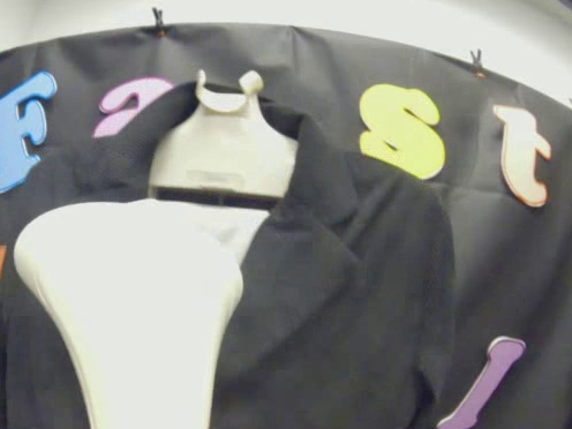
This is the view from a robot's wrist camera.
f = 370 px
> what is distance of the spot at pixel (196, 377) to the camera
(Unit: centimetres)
10.9 centimetres.
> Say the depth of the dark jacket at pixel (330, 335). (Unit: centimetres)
24.9 centimetres.
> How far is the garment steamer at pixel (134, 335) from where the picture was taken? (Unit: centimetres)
10.6 centimetres.
